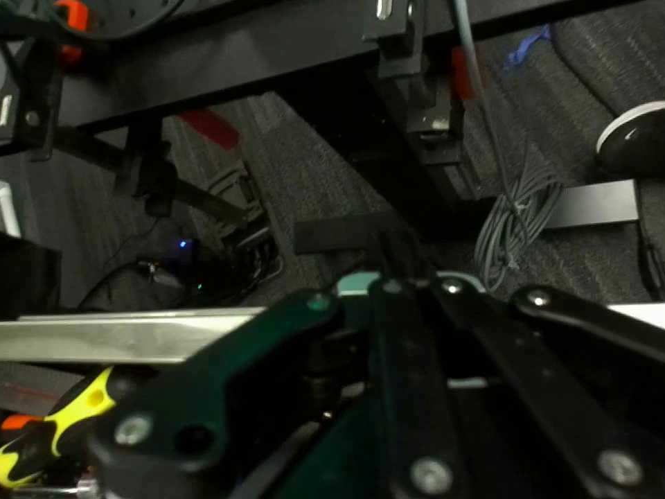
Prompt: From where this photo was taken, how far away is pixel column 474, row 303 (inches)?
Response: Approximately 4.4 in

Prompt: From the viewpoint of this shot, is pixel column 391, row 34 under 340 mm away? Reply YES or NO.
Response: YES

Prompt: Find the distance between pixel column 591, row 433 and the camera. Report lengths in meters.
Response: Approximately 0.073 m

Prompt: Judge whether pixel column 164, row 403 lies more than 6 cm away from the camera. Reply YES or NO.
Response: YES

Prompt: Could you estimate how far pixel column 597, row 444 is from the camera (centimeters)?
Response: Approximately 7.1 cm

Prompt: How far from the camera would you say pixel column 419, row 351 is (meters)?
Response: Approximately 0.090 m

